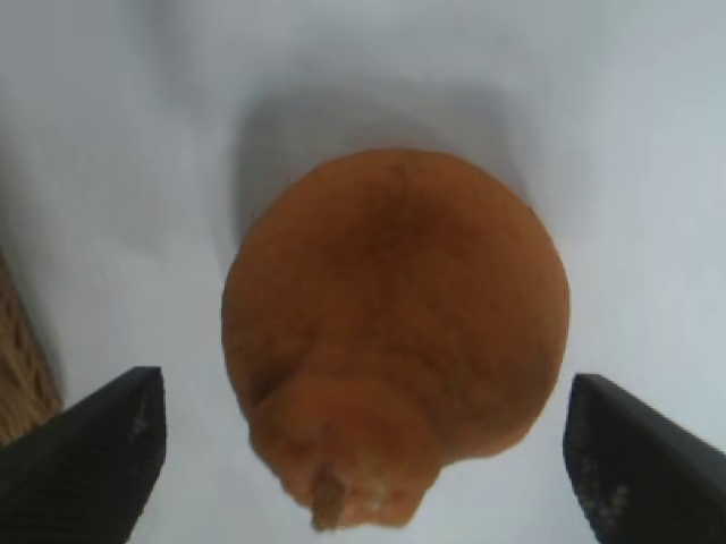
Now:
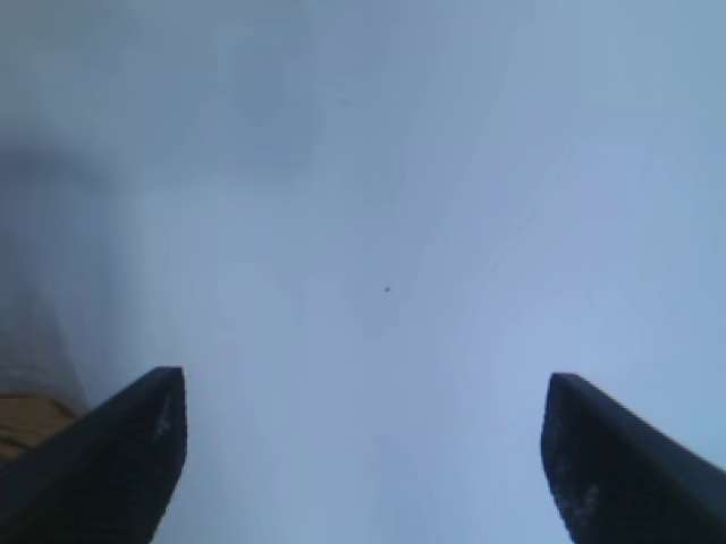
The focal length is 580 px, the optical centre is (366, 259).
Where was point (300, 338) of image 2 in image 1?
out of view
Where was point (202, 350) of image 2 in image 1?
out of view
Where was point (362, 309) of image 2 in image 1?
out of view
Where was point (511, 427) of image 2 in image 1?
out of view
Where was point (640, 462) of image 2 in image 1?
on the gripper
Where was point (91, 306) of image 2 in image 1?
out of view
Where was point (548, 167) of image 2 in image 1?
out of view
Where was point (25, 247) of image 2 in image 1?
out of view
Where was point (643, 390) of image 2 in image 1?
out of view
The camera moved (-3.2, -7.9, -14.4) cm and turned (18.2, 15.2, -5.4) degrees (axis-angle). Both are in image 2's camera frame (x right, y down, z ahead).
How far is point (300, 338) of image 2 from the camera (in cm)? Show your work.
Same point in image 1: out of view, so can't triangulate
Estimated depth ≈ 28.2 cm
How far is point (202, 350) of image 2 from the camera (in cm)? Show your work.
Same point in image 1: out of view, so can't triangulate
Estimated depth ≈ 28.0 cm
